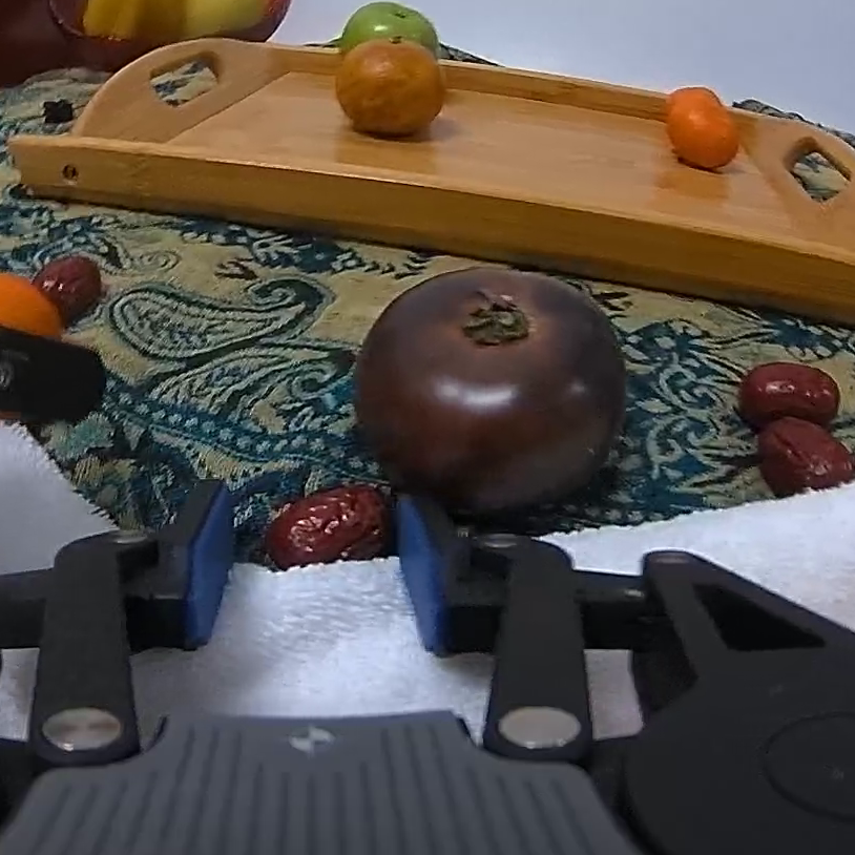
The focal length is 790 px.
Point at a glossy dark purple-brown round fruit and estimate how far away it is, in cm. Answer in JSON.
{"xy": [489, 382], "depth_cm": 16.4}
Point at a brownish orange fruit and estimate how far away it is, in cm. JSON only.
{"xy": [390, 89], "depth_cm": 36.0}
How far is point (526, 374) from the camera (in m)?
0.164
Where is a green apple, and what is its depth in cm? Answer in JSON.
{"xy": [384, 18], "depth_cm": 42.5}
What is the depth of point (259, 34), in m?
0.642
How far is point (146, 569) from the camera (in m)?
0.098
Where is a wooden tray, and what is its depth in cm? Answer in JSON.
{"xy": [705, 235], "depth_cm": 24.6}
